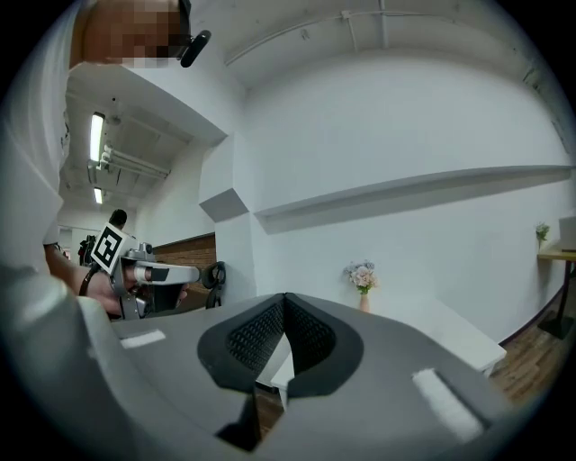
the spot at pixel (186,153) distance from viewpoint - 180cm
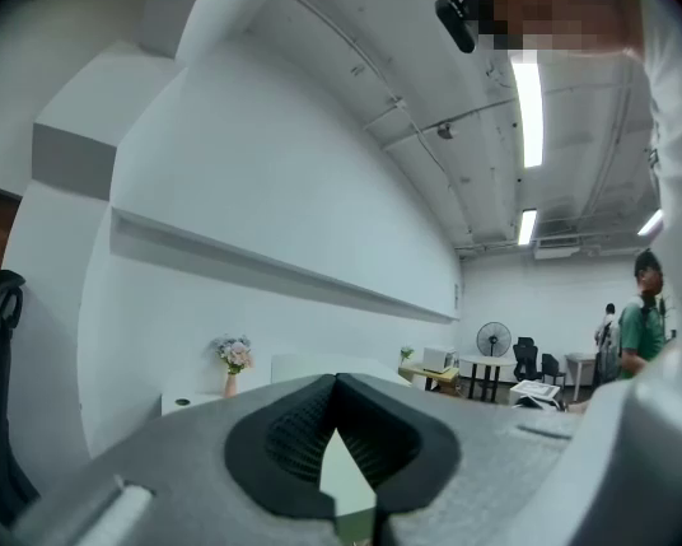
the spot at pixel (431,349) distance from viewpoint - 198cm
